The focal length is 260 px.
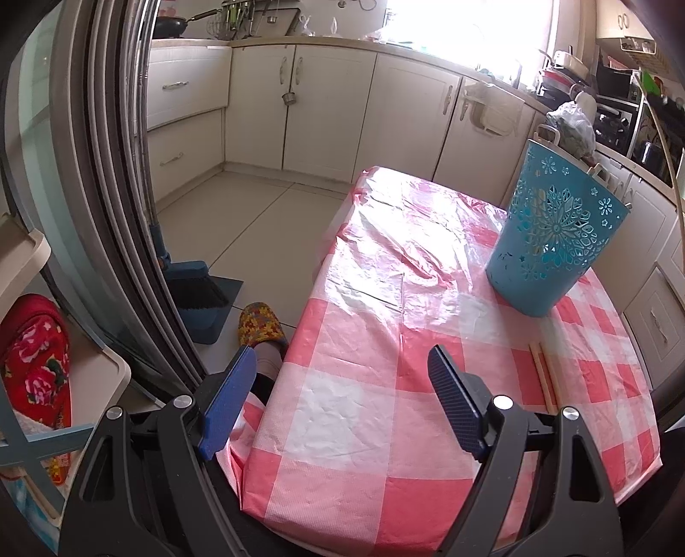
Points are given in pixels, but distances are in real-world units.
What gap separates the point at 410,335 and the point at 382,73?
1138mm

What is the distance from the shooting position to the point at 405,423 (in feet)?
0.442

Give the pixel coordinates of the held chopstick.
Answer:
(668, 160)

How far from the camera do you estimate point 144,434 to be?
0.052 metres

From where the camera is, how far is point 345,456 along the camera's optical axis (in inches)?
4.55

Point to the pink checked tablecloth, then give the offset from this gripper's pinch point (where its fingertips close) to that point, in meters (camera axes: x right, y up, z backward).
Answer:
(364, 407), offset (0.014, -0.040, -0.009)

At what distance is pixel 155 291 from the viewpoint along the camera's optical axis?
0.302 metres

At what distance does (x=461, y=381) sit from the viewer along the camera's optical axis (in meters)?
0.084

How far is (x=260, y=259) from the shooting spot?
86.9 cm

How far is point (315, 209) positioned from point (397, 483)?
3.764ft

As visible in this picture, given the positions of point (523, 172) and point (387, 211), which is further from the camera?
point (387, 211)

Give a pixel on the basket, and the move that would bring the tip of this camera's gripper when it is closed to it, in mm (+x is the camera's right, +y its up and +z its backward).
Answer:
(552, 236), offset (188, 71, -46)

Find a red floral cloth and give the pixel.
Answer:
[39,364]

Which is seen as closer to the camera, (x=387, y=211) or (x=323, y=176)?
(x=387, y=211)

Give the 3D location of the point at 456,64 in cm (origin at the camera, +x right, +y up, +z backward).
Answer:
(48.5, 88.7, -74.6)

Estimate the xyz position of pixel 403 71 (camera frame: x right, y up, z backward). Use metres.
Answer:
(0.267, 0.868, -0.832)

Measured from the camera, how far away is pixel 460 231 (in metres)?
0.329

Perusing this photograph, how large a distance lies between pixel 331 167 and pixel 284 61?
60.0 centimetres

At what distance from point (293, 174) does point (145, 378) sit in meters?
1.161

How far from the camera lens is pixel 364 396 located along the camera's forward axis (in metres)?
0.145

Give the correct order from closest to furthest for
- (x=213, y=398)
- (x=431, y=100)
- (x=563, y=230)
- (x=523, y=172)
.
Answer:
1. (x=213, y=398)
2. (x=563, y=230)
3. (x=523, y=172)
4. (x=431, y=100)
